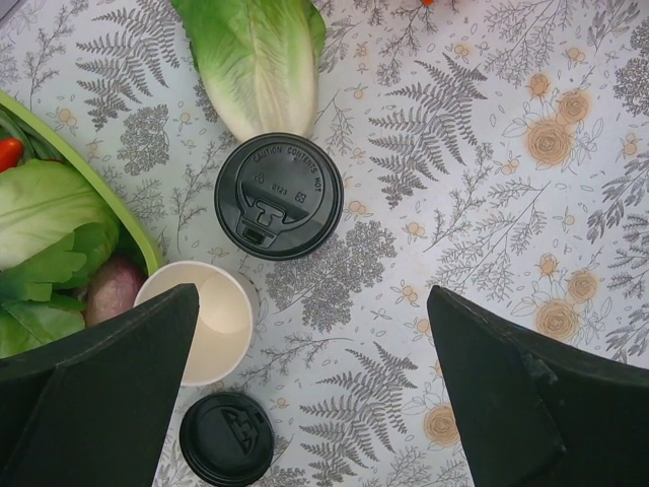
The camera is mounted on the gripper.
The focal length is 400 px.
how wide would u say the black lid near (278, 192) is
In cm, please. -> 8.7
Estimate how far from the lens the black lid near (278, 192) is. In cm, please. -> 26.9
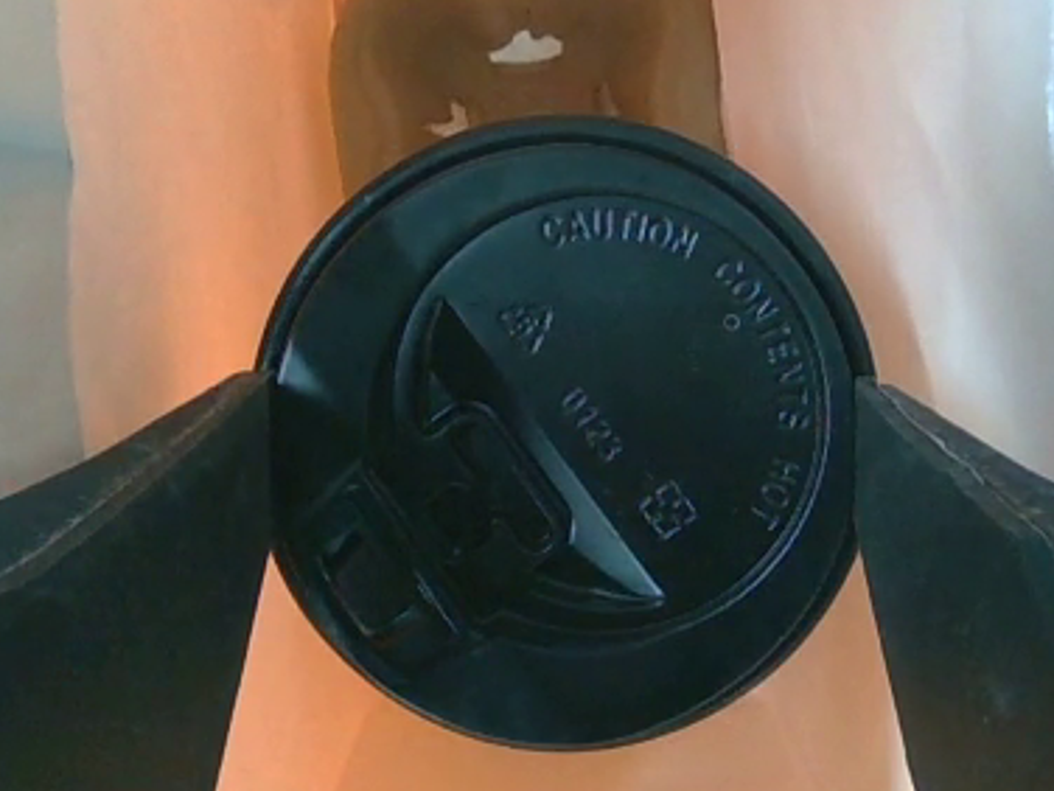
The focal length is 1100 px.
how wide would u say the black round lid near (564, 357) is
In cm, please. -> 7.5
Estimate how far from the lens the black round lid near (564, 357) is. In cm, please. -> 14.4
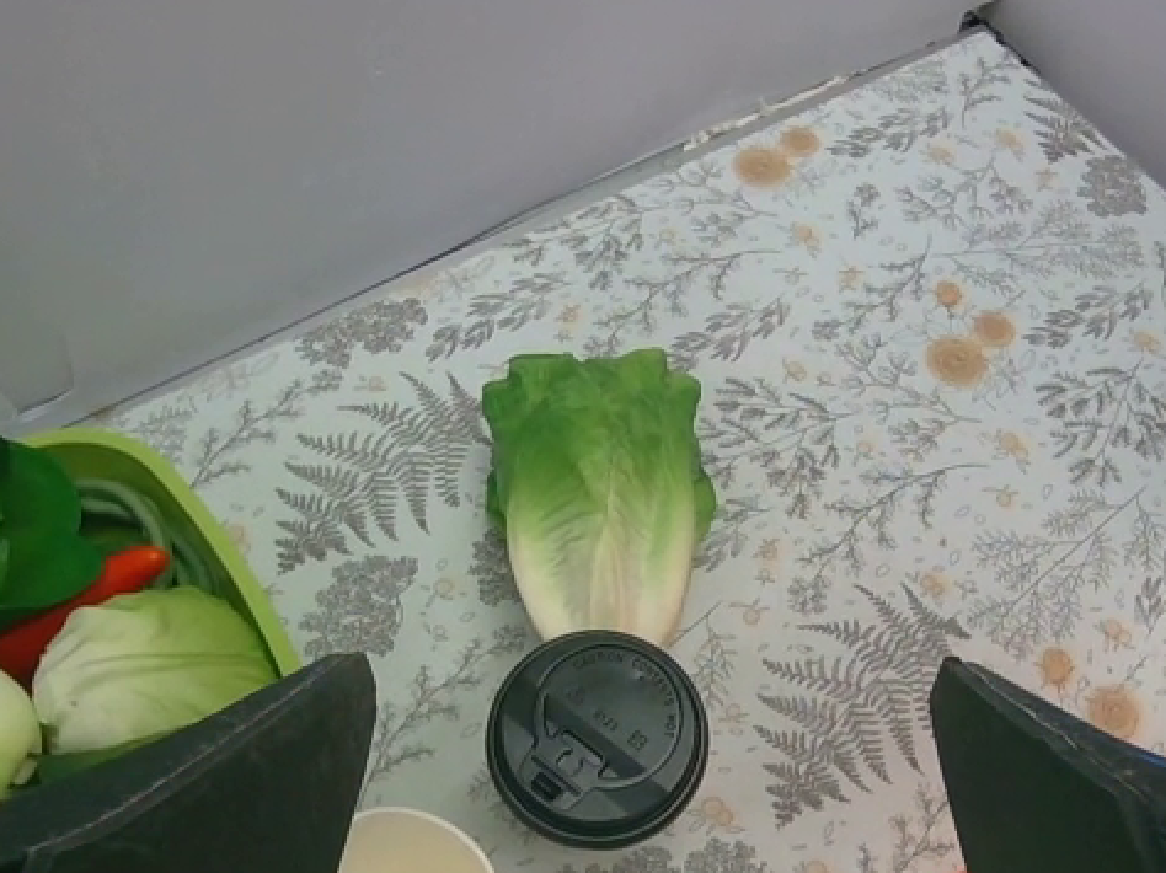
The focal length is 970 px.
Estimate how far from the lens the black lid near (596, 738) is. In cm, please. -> 38.3
